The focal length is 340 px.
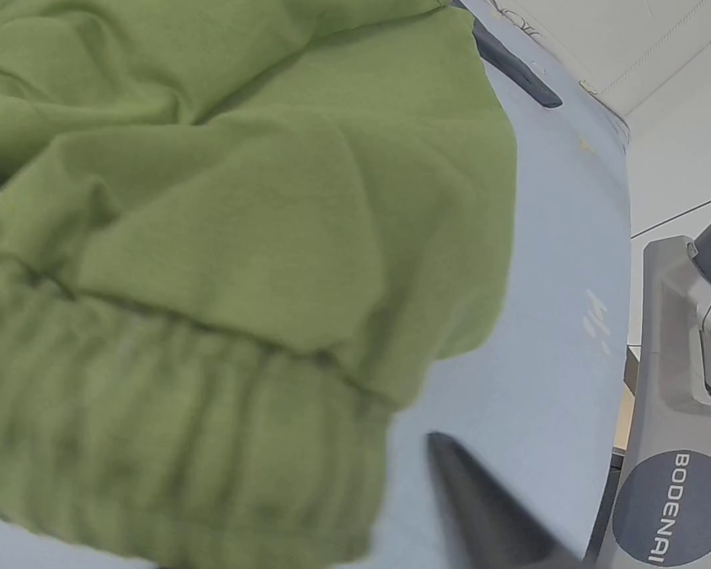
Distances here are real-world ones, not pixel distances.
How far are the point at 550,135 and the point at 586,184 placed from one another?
0.234 ft

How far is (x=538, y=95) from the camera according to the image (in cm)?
36.9

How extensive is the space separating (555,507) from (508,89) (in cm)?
40.6

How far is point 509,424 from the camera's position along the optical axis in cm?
14.1

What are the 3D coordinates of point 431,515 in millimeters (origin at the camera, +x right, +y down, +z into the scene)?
(27, 84, 110)

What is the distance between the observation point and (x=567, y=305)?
0.665 ft

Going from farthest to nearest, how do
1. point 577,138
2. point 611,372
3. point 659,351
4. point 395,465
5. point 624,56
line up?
point 624,56
point 577,138
point 659,351
point 611,372
point 395,465

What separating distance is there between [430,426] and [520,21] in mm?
899

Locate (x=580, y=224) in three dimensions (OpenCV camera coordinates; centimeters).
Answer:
(20.2, -5.2, 27.0)

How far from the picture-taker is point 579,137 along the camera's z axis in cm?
40.6

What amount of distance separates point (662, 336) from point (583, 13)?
73.9 centimetres

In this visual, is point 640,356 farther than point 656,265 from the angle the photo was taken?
No

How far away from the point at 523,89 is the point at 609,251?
0.791 ft

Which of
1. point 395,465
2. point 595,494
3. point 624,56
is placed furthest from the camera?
point 624,56

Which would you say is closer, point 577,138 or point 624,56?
point 577,138

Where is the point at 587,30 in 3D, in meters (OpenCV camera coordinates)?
(0.515, -0.561, 0.550)

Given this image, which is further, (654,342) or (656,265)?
(656,265)

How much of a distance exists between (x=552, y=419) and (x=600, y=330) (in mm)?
100

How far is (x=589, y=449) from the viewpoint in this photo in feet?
0.515

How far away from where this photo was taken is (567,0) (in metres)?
0.535

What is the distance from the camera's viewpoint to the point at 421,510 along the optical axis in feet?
0.357

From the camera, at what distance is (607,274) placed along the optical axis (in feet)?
0.835

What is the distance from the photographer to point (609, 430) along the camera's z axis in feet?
0.559
